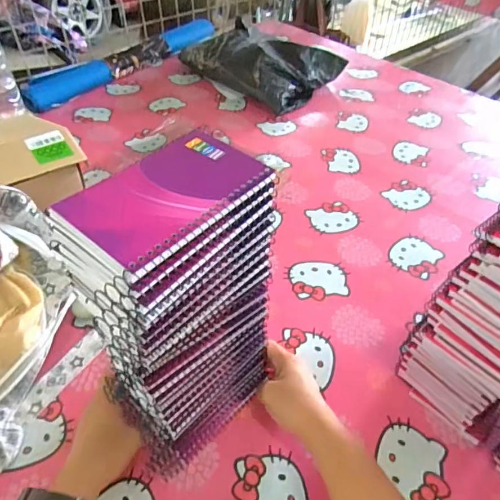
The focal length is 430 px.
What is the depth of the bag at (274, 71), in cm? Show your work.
Edges: (179, 54), (347, 63)
Physical span ≈ 40.8 cm
Apparent span = √((347 − 179)² + (63 − 54)²) = 168 px
Distance from the camera = focal length × physical span ÷ apparent span = 430 × 40.8 ÷ 168 = 104.4 cm
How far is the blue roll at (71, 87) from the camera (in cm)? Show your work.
Edges: (23, 101), (107, 64)
Physical span ≈ 21.0 cm
Apparent span = √((107 − 23)² + (101 − 64)²) = 92 px
Distance from the camera = focal length × physical span ÷ apparent span = 430 × 21.0 ÷ 92 = 98.2 cm
